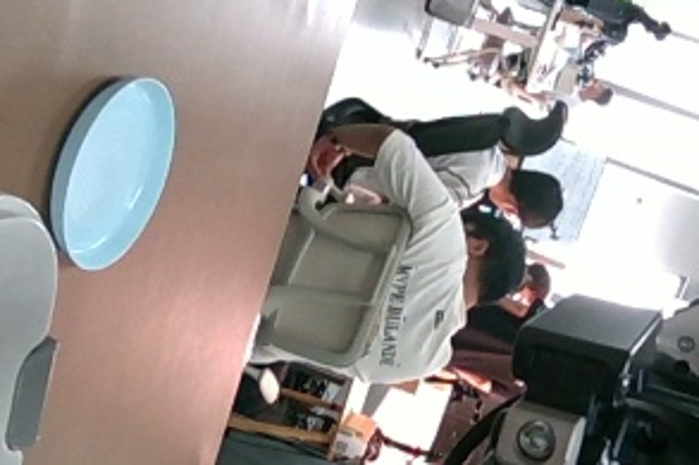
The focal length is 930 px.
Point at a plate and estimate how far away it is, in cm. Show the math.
Position in the image: (118, 149)
Opposite edges: (76, 266), (146, 78)
Size in pixels = sqrt((146 - 76)^2 + (266 - 78)^2) = 201 px
Physical size: about 18.3 cm
Distance from the camera = focal length * physical size / size in pixels = 930 * 18.3 / 201 = 84.7 cm
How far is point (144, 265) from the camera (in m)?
1.024
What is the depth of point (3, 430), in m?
0.509
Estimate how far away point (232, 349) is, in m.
1.490
